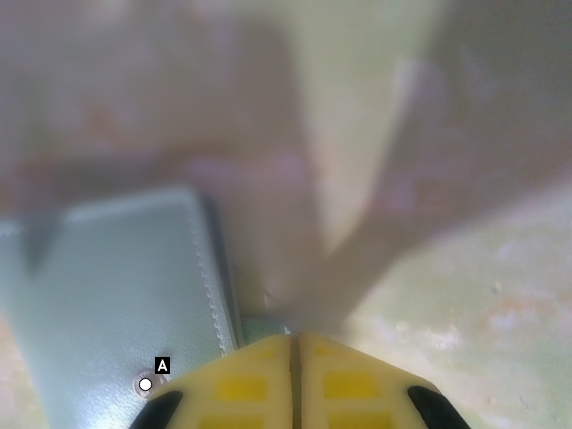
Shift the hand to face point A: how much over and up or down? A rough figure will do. 4 centimeters to the left, then 2 centimeters down
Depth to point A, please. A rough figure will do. 10 centimeters
